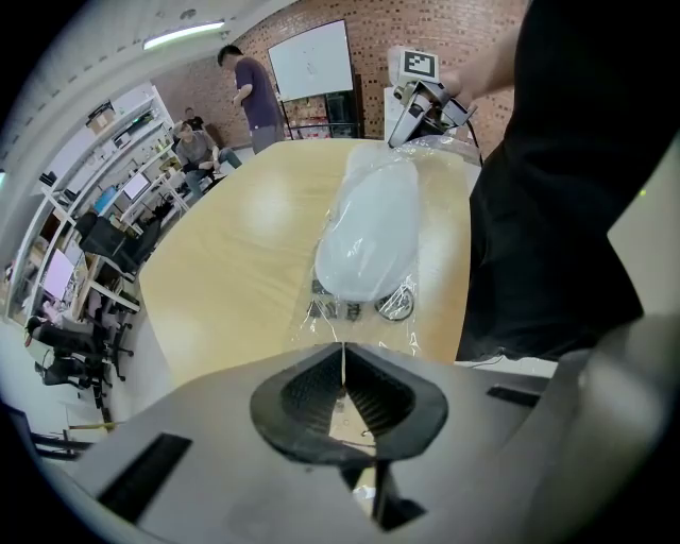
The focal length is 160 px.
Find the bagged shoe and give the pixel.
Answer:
(368, 228)

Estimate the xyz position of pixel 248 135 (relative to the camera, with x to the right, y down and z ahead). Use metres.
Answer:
(-2.287, -3.232, 2.946)

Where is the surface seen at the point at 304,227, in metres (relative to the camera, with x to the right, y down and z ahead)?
(-0.050, -0.053, 0.213)

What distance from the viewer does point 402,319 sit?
0.141 metres

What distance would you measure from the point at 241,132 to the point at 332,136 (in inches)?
113.32

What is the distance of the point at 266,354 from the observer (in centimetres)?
13.3

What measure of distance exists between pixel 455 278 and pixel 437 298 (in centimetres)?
3.2

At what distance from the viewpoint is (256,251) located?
0.204m

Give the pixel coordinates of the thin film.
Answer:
(342,338)

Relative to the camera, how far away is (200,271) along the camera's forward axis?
201mm

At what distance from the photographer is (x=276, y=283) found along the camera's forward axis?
173 mm

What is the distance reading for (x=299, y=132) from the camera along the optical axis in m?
2.210

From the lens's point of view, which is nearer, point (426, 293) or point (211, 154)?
point (426, 293)

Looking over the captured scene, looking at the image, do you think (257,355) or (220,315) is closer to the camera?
(257,355)

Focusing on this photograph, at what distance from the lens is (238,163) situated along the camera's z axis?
5.680ft

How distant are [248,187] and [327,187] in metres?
0.200

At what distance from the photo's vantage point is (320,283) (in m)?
0.165

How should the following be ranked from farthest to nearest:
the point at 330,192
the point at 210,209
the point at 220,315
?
the point at 210,209 → the point at 330,192 → the point at 220,315
